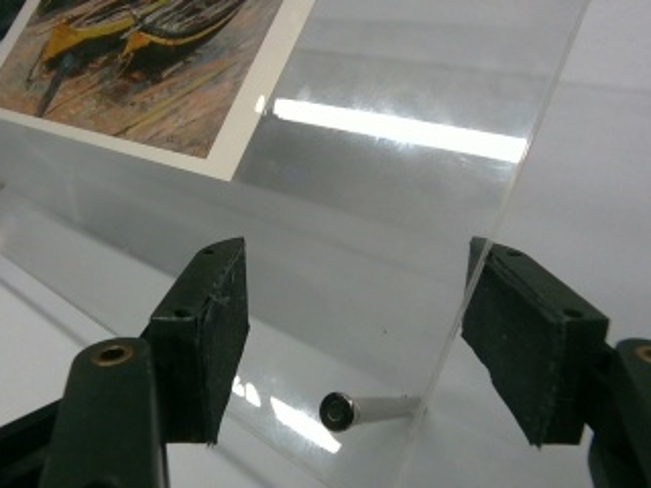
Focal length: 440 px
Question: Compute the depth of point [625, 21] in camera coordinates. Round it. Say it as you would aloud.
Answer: Twenty-four centimetres.

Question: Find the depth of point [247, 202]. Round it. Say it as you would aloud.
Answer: Twenty-three centimetres.

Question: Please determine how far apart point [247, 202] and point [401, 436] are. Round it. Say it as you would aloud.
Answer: Thirteen centimetres.

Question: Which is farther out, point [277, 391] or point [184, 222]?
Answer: Point [184, 222].

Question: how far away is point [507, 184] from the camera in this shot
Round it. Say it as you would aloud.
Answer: Nineteen centimetres.

